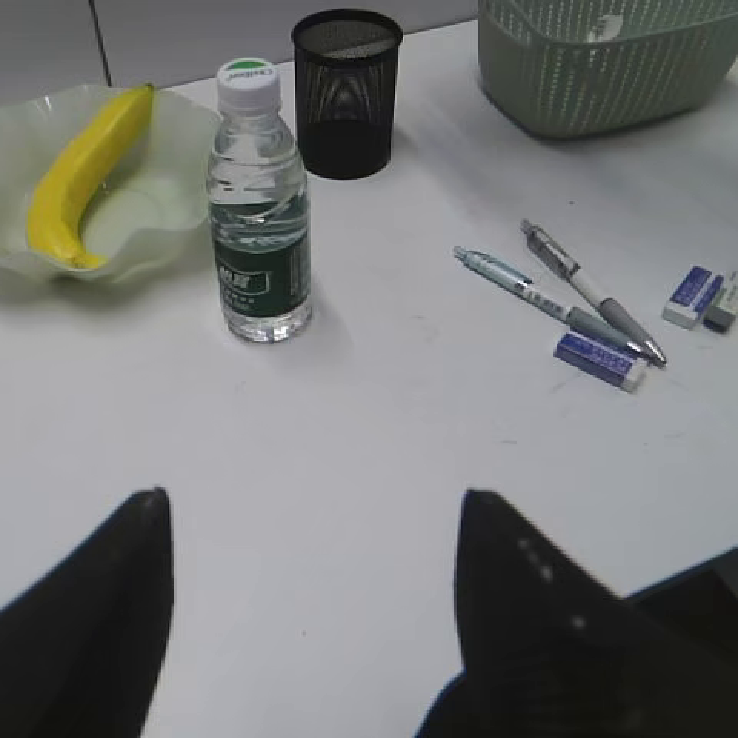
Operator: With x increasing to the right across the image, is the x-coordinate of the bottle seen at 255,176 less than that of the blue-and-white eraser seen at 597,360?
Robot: yes
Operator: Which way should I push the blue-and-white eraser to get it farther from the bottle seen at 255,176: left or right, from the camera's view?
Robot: right
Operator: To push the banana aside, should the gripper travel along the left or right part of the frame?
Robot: left
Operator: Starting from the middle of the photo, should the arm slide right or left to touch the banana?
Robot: left
